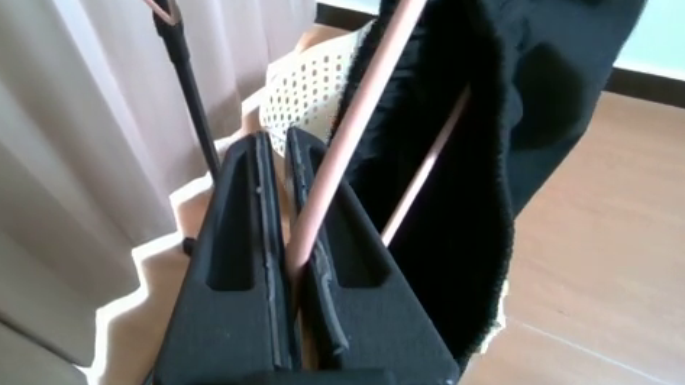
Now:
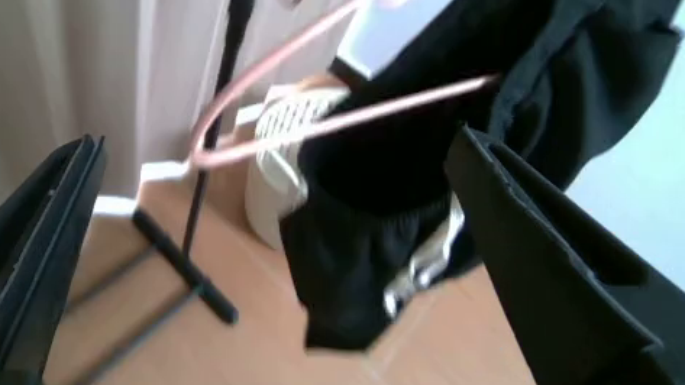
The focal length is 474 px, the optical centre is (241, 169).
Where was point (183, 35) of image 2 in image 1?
[146, 61]
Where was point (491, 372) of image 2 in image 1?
[604, 261]
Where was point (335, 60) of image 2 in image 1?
[318, 8]
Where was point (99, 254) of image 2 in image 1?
[164, 296]
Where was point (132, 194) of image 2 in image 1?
[172, 226]
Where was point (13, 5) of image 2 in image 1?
out of view
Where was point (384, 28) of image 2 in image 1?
out of view
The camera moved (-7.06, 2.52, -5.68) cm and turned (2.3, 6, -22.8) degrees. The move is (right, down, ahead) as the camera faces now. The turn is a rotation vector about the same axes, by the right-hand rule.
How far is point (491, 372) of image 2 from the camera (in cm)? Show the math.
Same point in image 1: (604, 261)
Lens distortion: small
With the camera's turn undone = (604, 261) rotated by (-2.3, -6, 22.8) degrees = (474, 392)
Parallax in y = 392 - 372 = 20 px
Pixels from centre = 392 - 169 = 223 px
Depth = (focal length * move down - pixels from centre * move ahead) / parallax = (474 * 2.52 - 223 * (-5.68)) / 20 = (1194.48 - (-1266.64)) / 20 = 2461.12 / 20 = 123.1 cm
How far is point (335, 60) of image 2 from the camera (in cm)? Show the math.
Same point in image 1: (318, 8)
Lens distortion: small
With the camera's turn undone = (318, 8) rotated by (-2.3, -6, 22.8) degrees = (319, 63)
Parallax in x = 319 - 335 = -16 px
Pixels from centre = 319 - 241 = 78 px
Depth = (focal length * move right - pixels from centre * move ahead) / parallax = (474 * (-7.06) - 78 * (-5.68)) / (-16) = (-3346.44 - (-443.04)) / (-16) = -2903.4 / (-16) = 181.5 cm
